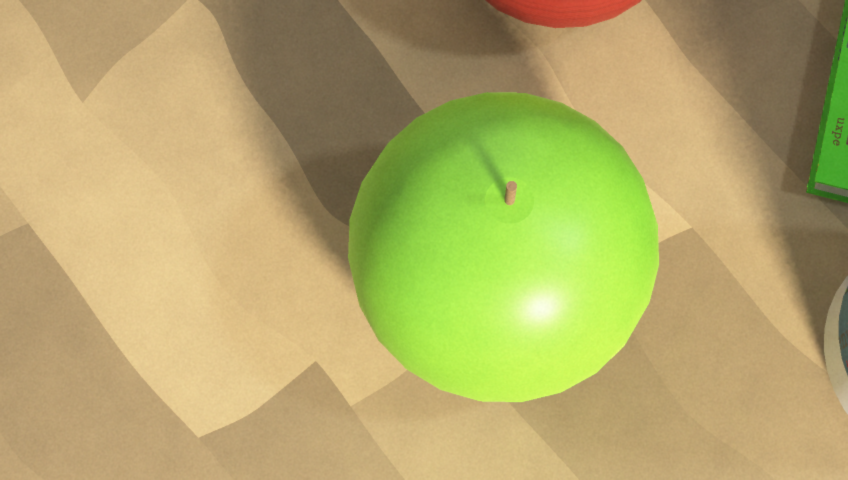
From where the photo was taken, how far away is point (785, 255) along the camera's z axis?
1.286ft

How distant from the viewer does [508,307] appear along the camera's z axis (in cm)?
31.7

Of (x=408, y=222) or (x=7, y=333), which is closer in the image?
(x=408, y=222)

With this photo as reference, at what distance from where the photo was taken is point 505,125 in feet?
1.079

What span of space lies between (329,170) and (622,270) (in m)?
0.112

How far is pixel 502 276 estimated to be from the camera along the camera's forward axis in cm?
31.6

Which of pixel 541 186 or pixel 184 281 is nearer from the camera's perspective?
pixel 541 186

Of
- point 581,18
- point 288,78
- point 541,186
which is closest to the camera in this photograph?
point 541,186

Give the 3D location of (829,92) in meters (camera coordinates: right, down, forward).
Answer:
(0.124, -0.045, 0.406)

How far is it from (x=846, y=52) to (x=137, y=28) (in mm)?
217

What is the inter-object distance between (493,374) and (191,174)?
12.6 centimetres

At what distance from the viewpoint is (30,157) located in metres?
0.404

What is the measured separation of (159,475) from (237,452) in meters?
0.023

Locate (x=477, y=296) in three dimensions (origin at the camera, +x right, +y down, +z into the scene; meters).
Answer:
(0.013, 0.013, 0.317)

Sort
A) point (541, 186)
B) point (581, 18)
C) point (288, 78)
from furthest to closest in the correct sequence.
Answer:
point (288, 78)
point (581, 18)
point (541, 186)

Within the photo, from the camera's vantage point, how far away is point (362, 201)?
1.118 ft

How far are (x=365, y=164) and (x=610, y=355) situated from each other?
0.104m

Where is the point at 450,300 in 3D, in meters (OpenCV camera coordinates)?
(0.006, 0.014, 0.319)

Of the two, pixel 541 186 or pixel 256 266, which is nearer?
pixel 541 186

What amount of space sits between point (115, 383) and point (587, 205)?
150 mm

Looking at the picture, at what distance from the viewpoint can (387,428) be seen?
1.240ft

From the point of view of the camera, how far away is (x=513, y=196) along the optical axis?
31.2cm

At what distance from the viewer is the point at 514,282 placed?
1.037 ft
